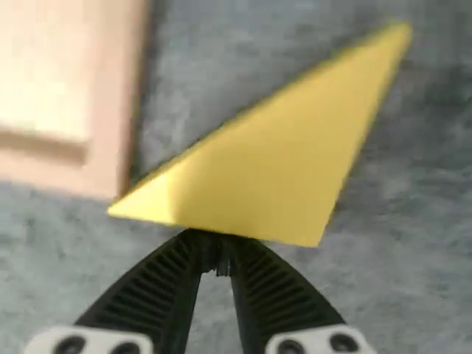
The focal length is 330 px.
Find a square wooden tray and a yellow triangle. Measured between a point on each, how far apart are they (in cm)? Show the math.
Square wooden tray: pixel (71, 53), depth ≈ 9.0 cm
Yellow triangle: pixel (264, 177), depth ≈ 10.2 cm
Gap in the image plane ≈ 6.3 cm
Depth gap = 10.2 - 9.0 = 1.2 cm
Total distance = √(gap in the image plane² + depth gap²) = √(6.3² + 1.2²) = 6.4 cm
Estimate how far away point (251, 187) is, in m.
0.103
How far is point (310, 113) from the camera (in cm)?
9.2
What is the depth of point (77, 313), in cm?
14.2
